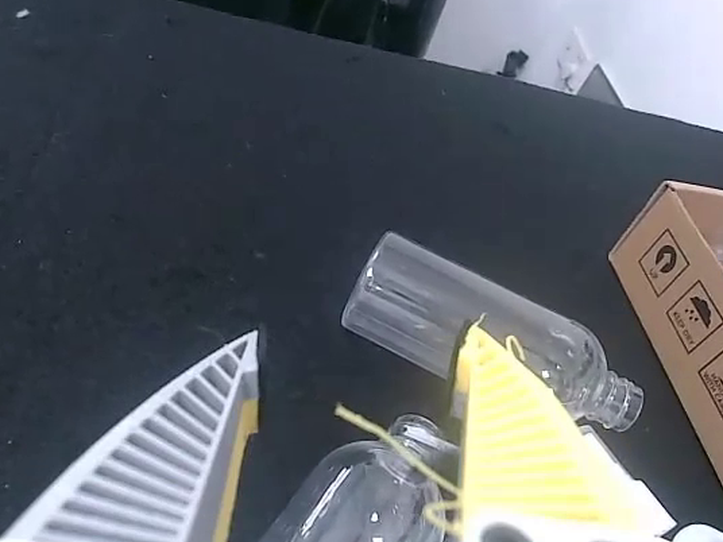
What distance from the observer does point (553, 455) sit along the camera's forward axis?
99 millimetres

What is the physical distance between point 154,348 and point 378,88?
251mm

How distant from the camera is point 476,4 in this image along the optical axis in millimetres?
1719

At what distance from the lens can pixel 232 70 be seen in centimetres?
37.7

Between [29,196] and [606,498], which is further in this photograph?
[29,196]

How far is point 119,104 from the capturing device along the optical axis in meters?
0.32

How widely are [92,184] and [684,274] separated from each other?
275mm

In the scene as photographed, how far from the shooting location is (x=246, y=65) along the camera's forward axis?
0.39 m

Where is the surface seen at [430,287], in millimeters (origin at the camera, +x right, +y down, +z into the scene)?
(27, 7, 241)

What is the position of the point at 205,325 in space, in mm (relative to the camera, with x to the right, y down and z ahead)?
(-62, 22, 241)

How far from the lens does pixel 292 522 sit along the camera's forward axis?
0.19m

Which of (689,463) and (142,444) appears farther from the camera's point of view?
(689,463)

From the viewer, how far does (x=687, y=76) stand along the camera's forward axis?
3.722 feet

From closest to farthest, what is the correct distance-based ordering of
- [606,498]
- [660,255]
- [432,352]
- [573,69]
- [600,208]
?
[606,498] → [432,352] → [660,255] → [600,208] → [573,69]

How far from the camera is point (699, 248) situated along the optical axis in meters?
0.28

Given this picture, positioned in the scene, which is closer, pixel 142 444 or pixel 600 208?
pixel 142 444

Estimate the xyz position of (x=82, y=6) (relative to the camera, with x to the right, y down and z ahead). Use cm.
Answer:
(-17.7, -16.9, 38.3)

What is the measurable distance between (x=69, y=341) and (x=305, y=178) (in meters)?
0.15

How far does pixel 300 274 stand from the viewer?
274mm

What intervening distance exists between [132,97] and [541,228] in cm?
23.7

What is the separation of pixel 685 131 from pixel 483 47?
1424mm

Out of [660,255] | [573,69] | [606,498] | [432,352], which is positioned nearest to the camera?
[606,498]
